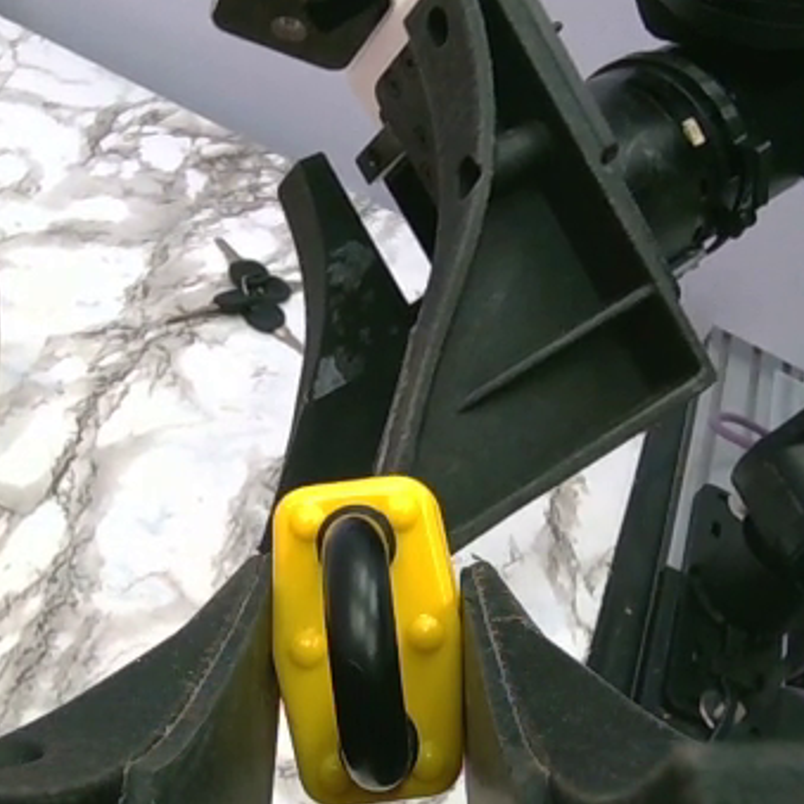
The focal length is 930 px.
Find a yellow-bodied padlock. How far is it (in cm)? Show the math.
Position in the image: (364, 598)
Edges: (359, 483), (375, 803)
Apparent size = √((375 − 359)² + (803 − 483)²) = 320 px
Physical size ≈ 4.3 cm
Distance = focal length × physical size / apparent size = 930 × 4.3 / 320 = 12.5 cm
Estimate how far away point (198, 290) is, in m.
0.634
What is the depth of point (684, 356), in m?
0.196
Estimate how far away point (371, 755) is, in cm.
11.8
